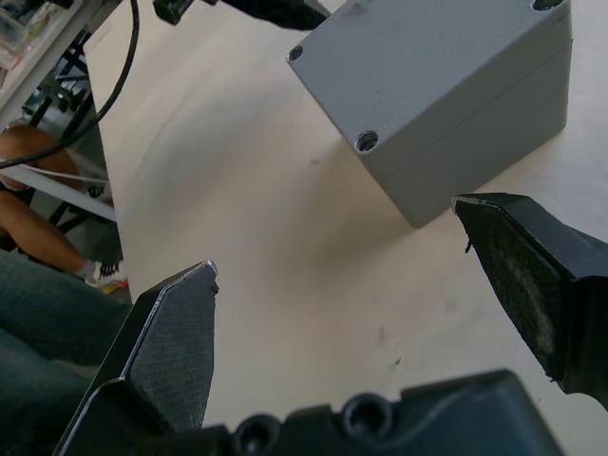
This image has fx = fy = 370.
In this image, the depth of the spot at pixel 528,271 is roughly 2.8 in.
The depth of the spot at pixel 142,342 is 2.6 in.
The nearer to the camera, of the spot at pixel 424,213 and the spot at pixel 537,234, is the spot at pixel 537,234.
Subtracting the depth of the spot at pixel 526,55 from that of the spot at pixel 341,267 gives 2.4 in.
